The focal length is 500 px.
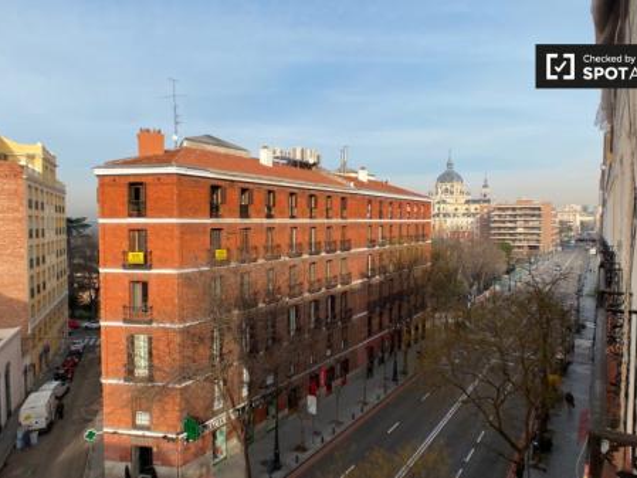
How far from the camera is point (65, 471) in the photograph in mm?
24311

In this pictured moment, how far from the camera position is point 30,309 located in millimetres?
36798

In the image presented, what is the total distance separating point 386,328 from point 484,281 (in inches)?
1563

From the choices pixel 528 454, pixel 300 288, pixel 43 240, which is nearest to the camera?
pixel 528 454

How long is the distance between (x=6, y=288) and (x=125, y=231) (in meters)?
18.4

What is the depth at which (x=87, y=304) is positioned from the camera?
66.6 meters

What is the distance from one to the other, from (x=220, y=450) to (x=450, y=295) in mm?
29952

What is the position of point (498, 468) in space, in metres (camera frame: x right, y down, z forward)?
(8.53, 10.94, 24.54)

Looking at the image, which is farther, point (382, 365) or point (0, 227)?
point (382, 365)

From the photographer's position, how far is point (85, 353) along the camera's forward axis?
46793mm

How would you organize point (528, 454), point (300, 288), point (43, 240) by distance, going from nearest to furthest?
point (528, 454) < point (300, 288) < point (43, 240)

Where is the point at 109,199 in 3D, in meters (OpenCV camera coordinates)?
(-9.96, -1.90, 23.30)

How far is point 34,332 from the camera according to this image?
3796 centimetres

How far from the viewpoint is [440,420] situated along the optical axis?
101 feet

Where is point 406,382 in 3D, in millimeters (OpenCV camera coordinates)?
(6635, 10904, 38719)

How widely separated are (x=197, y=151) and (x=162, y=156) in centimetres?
345

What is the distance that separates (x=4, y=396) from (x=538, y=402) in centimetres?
3067

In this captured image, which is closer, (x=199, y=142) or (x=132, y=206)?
(x=132, y=206)

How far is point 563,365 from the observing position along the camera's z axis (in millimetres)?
36288

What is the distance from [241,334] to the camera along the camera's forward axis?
23707 mm

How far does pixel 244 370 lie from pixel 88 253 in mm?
58688

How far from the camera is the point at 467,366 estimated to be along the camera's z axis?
94.6 ft
